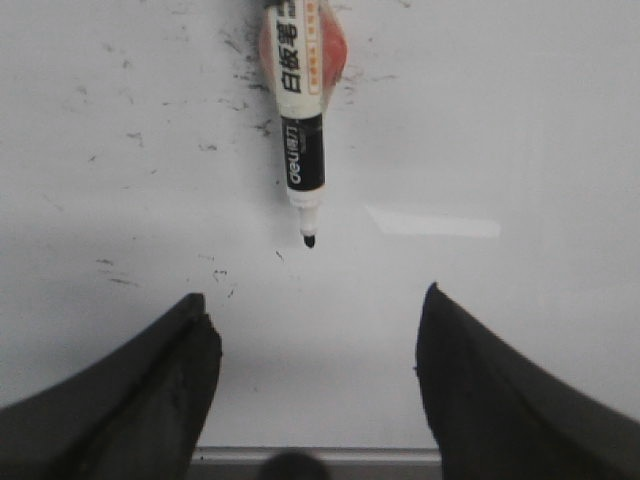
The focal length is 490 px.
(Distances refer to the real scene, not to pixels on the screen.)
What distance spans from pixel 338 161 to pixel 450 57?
0.184 ft

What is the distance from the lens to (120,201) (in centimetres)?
20.5

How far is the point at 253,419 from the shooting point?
0.950 ft

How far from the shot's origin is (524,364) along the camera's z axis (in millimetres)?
85

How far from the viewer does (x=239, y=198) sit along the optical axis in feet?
0.672

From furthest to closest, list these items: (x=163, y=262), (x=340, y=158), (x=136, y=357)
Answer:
(x=163, y=262)
(x=340, y=158)
(x=136, y=357)

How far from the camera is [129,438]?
0.071 m

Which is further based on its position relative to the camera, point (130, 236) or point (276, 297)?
point (276, 297)

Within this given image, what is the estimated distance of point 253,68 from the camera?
0.574 feet

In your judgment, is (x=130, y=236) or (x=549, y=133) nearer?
(x=549, y=133)

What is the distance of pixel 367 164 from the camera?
0.197 m

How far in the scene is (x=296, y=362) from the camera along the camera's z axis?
263 millimetres

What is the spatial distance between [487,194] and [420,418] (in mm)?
154

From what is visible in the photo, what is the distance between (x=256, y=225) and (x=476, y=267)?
10.3 cm

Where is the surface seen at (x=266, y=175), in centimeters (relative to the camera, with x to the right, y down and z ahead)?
(-2.2, -1.7, 19.9)

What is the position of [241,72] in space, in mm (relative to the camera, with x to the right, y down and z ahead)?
(-28, -52, 176)

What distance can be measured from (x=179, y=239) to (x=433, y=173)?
11.3 cm

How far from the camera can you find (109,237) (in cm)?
21.5

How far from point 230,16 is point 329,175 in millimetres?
69

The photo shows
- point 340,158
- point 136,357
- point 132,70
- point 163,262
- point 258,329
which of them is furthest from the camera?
point 258,329

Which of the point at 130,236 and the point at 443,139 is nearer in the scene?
the point at 443,139

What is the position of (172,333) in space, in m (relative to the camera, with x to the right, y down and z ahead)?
(-0.029, 0.022, 0.095)

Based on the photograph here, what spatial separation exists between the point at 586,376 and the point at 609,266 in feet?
0.261
